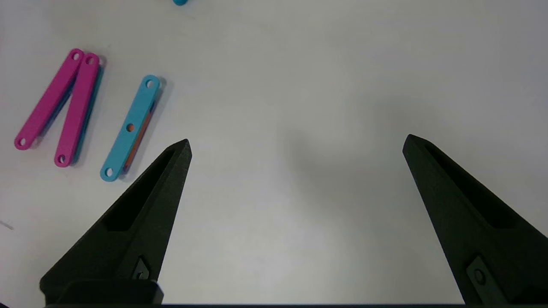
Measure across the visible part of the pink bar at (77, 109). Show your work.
True size ≈ 12.9 cm
Endpoints: (61, 166), (93, 53)
Size in the image = sqrt((93 - 61)^2 + (166 - 53)^2) = 117 px
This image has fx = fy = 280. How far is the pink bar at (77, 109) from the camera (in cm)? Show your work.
Distance from the camera = focal length * true size / size in the image = 280 * 12.9 / 117 = 30.9 cm
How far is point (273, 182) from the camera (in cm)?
26.6
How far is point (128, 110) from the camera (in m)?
0.303
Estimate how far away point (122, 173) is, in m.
0.293
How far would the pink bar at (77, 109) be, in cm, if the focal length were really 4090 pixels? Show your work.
Distance from the camera = focal length * true size / size in the image = 4090 * 12.9 / 117 = 450.9 cm
